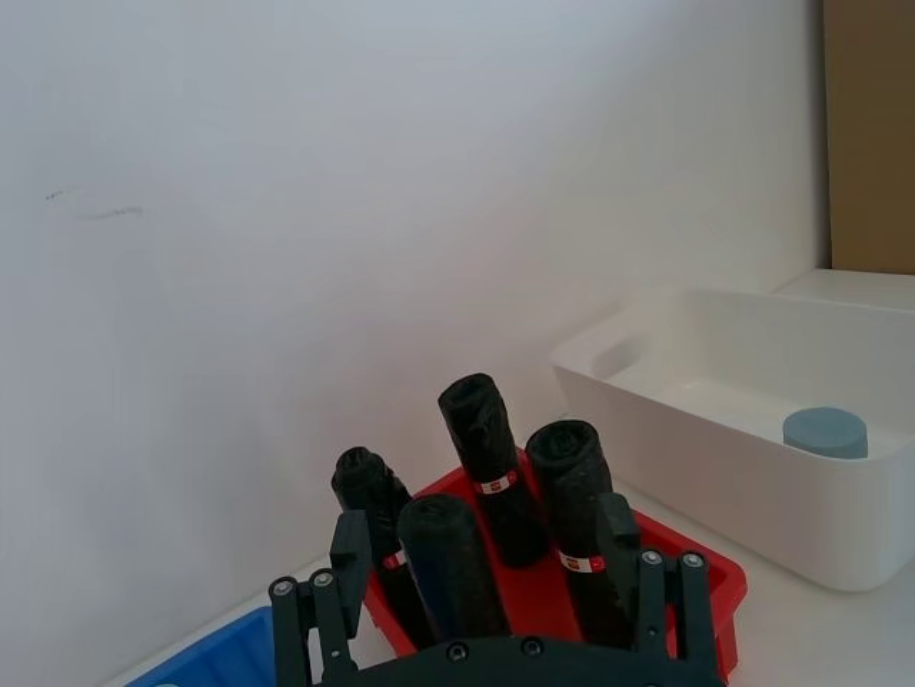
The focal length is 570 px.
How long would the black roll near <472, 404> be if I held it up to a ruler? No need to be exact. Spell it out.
One hundred fifty-eight millimetres.
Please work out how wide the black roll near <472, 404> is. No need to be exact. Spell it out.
Thirty-seven millimetres.
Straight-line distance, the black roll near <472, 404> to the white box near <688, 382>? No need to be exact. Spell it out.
Three hundred thirty millimetres.
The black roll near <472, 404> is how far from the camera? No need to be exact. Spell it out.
Three hundred ninety-four millimetres.
